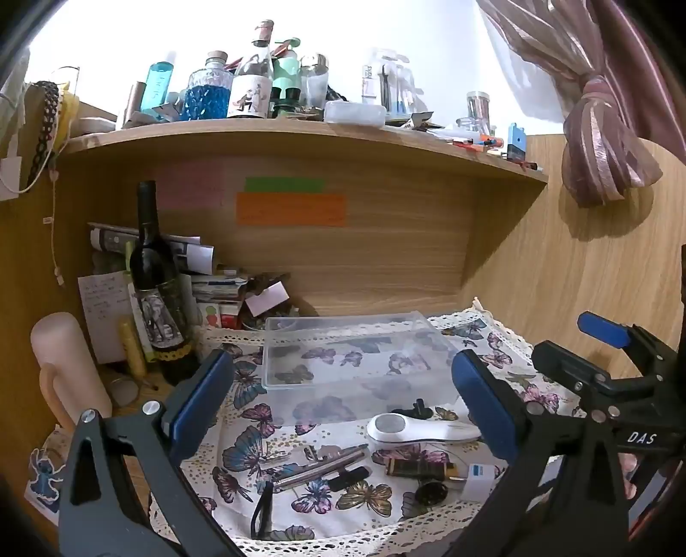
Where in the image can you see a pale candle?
[69, 369]

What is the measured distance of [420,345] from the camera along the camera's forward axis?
0.443 meters

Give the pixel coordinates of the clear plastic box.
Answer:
(356, 355)

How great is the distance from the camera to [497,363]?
1.336ft

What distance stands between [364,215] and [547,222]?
0.358m

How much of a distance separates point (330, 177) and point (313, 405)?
385 mm

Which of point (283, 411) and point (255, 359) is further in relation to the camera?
point (255, 359)

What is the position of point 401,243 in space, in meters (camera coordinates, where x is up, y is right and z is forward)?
(0.071, 0.123, 0.550)

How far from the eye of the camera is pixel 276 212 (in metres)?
0.465

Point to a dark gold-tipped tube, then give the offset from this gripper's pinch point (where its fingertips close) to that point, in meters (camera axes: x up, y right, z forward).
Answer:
[418, 466], offset (-0.166, 0.079, 0.086)

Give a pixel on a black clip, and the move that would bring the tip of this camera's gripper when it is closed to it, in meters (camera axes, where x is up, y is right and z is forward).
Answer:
(349, 477), offset (-0.172, 0.007, 0.082)

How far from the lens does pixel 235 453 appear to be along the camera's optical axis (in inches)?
8.75

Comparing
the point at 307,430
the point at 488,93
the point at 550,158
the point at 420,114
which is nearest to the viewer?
the point at 420,114

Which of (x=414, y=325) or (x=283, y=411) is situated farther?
(x=414, y=325)

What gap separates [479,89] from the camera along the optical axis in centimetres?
48.4

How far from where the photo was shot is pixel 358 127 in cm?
25.1

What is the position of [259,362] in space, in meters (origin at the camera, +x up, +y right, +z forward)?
(-0.136, -0.132, 0.385)

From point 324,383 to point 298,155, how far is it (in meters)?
0.356

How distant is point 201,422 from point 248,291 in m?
0.376

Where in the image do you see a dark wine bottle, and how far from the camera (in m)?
(156, 291), 0.268 m

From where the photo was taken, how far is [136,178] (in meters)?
0.360

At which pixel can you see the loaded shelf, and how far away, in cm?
(300, 133), 24.1 cm

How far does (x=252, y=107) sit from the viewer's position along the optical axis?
24.2cm
